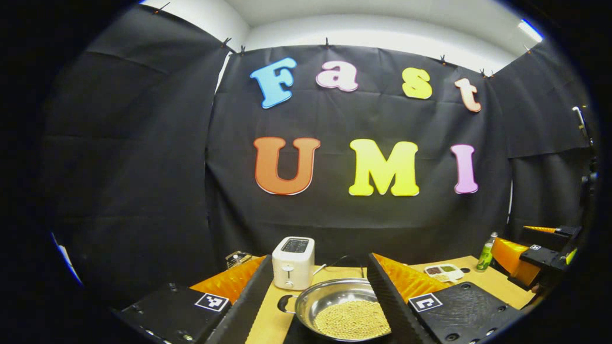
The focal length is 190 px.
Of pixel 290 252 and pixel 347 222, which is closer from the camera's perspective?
pixel 290 252

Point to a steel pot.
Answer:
(336, 299)

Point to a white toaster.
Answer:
[293, 263]

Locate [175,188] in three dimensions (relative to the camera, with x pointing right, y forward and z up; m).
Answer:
(-0.562, 0.657, -0.074)

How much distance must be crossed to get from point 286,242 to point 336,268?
0.868 feet

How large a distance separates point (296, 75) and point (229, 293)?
3.477 feet

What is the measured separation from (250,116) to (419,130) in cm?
84.9

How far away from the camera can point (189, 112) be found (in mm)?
721

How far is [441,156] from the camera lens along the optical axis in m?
0.743

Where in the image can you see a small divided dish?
(443, 271)

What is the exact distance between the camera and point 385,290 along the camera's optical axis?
8.3cm

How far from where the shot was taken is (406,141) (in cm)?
79.2

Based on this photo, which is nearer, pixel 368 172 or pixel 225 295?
pixel 225 295

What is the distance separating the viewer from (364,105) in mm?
844

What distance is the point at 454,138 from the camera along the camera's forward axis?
2.410ft

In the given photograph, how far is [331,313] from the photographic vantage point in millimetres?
327

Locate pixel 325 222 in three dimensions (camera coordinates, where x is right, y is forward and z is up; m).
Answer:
(0.084, 0.784, -0.252)

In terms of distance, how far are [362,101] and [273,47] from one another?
0.729 meters

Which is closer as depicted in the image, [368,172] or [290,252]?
[290,252]

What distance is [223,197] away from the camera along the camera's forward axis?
83.3cm
